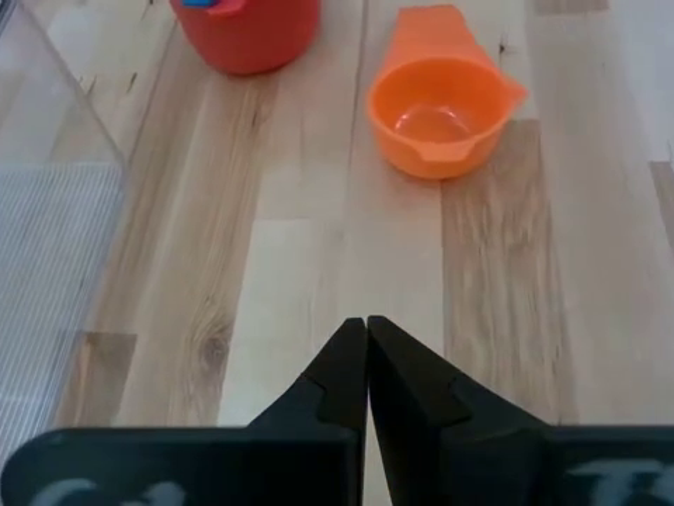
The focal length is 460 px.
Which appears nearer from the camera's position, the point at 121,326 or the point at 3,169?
the point at 121,326

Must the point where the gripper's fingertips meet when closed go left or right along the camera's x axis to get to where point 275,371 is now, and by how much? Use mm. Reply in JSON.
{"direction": "left", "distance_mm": 31}

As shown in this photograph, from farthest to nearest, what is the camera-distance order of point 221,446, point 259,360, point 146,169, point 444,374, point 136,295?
point 146,169, point 136,295, point 259,360, point 444,374, point 221,446

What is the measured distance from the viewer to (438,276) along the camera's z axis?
18.9 centimetres

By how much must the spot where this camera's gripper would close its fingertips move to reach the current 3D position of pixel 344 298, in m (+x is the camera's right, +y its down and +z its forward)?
(-0.003, -0.001, 0.080)

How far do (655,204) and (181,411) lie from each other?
21.1cm

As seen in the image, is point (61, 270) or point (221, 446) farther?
point (61, 270)

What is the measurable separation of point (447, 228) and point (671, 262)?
0.283 ft

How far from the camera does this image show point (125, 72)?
0.27m

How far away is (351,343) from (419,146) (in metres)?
0.13

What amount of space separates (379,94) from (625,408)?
15.8 centimetres

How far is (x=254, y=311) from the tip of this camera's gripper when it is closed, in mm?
93

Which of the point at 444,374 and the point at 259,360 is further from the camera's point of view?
the point at 259,360

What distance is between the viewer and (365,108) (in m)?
0.23

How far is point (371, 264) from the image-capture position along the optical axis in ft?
0.64

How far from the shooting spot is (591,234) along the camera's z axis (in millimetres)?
189

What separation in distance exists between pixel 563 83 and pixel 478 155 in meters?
0.07

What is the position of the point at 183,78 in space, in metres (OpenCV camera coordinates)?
(-0.090, -0.102, 0.263)

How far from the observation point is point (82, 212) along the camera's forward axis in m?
0.23

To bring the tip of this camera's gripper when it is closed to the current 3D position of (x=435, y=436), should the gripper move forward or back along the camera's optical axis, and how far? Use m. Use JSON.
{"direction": "back", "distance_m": 0.050}

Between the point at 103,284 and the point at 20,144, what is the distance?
11.9cm

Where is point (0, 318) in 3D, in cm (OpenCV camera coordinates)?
(-15.8, 3.1, 20.6)

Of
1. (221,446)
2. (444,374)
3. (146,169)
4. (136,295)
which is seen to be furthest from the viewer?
(146,169)

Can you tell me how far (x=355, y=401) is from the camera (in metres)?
0.07

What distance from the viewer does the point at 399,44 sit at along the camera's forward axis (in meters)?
0.23

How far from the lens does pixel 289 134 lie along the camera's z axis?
0.767 ft

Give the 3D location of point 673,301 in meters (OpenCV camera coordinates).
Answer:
(0.126, 0.018, 0.173)
